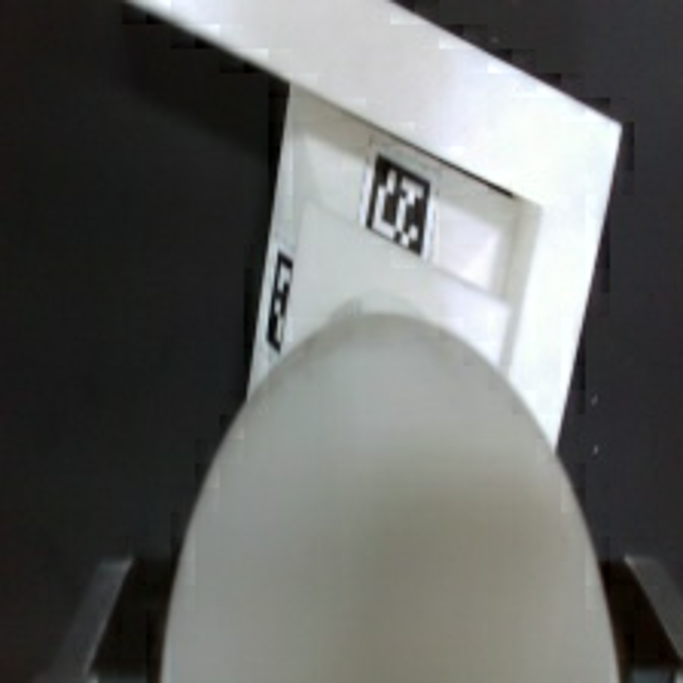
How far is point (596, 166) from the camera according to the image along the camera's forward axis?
0.15 meters

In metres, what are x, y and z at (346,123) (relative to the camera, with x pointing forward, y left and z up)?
(0.167, 0.000, 0.042)

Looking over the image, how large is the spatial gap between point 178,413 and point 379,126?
10.6 centimetres

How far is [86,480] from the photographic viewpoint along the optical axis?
0.20 metres

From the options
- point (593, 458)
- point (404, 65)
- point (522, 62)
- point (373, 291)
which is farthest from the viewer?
point (593, 458)

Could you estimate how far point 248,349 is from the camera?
19.3cm

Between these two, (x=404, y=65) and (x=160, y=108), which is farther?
(x=160, y=108)

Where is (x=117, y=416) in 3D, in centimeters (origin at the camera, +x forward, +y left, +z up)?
(19.7, 9.3, -1.8)

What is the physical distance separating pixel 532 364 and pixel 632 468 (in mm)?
73

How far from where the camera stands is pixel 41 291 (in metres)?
0.19

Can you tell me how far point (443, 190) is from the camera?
6.61 inches

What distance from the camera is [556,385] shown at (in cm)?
16.1

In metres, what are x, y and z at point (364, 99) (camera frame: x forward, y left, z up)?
(0.151, -0.006, 0.042)

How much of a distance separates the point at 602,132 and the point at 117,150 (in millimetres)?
169

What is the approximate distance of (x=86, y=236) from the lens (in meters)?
0.19

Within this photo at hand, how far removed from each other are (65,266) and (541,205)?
0.17 meters

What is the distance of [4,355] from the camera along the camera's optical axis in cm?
19.3

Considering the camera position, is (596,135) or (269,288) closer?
(596,135)

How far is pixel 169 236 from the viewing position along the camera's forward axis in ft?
0.61

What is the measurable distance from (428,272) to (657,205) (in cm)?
11.6

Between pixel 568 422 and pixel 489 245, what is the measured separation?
6.2 centimetres

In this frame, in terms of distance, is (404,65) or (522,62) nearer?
(404,65)

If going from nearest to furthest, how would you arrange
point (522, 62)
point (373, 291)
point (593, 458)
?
point (373, 291)
point (522, 62)
point (593, 458)
